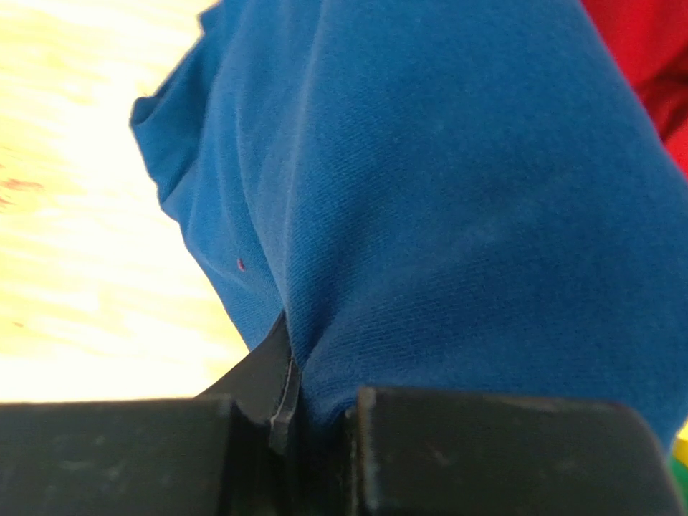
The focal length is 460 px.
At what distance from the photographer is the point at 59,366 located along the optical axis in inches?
13.47

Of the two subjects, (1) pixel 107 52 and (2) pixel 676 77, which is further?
(1) pixel 107 52

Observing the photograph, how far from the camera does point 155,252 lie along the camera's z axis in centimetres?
28.5

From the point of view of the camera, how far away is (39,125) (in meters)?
0.255

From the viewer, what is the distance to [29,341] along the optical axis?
0.334 m

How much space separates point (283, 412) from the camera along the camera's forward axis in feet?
0.201

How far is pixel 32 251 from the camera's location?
0.296 meters

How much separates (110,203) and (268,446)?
0.266m

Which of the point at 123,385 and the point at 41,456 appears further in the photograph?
the point at 123,385

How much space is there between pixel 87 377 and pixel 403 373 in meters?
0.338

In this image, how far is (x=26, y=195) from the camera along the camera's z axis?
27.7 centimetres

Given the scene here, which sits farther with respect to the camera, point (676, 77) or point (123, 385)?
point (123, 385)

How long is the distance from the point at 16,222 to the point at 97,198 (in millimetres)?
67

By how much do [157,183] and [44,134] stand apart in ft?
0.258

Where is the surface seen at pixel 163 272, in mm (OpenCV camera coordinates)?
(-116, 9, 291)

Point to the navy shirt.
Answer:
(444,161)

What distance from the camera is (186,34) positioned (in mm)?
225

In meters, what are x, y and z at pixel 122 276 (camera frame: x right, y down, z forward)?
(-0.147, 0.013, 0.297)
